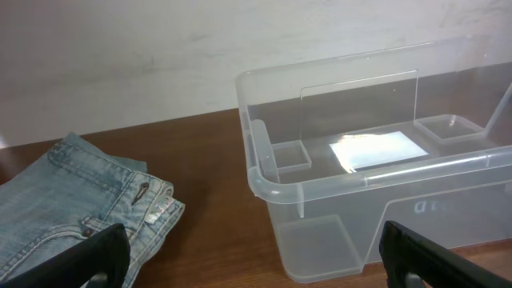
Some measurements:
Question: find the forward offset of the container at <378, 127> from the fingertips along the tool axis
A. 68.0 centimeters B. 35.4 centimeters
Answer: B.

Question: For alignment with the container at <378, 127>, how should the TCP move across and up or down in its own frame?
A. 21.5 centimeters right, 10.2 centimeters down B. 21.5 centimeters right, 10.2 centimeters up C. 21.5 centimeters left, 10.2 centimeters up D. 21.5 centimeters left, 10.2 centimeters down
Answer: A.

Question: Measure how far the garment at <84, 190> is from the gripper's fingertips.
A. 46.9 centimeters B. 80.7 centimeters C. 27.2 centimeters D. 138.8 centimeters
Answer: C.

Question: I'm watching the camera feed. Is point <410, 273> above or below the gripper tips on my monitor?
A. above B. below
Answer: B.

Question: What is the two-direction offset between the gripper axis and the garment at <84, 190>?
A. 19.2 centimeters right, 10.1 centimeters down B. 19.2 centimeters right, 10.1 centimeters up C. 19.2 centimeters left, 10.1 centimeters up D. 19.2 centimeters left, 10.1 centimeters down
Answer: D.

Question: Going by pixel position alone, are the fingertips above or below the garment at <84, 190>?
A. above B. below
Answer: B.

